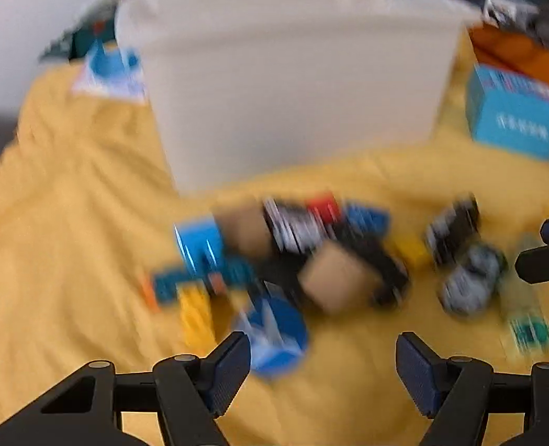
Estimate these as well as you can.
the spot at 538,330 to the spot at 323,270 dist (mm): 130
the spot at 57,313 depth value (mm): 209
viewer distance to the spot at 344,378 (mm): 181
nearest pick (the spot at 149,442, the spot at 538,330): spot at 149,442
the spot at 62,16 distance to camera (mm): 581
the spot at 127,385/the spot at 323,270 closer to camera: spot at 127,385
d(the spot at 344,378, the spot at 62,16) (mm): 760
